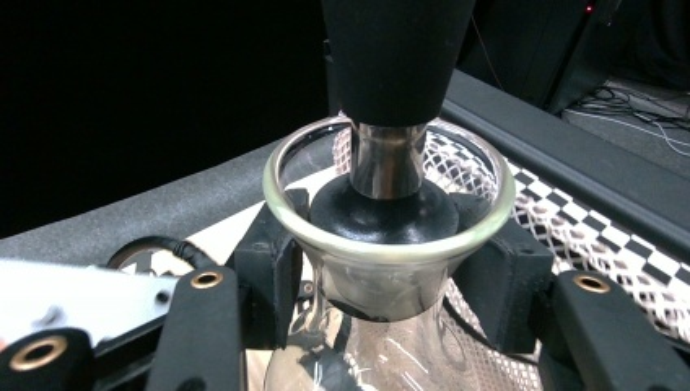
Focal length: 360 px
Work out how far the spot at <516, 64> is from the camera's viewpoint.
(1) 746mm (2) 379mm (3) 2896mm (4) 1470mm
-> 4
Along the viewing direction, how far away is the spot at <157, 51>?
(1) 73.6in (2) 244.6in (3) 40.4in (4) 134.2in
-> 3
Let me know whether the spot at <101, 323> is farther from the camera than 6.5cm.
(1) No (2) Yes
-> 2
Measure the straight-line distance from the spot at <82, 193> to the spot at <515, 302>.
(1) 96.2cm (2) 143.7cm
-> 2
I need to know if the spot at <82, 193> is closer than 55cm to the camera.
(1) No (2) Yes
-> 1
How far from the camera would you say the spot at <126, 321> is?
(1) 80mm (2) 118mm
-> 2
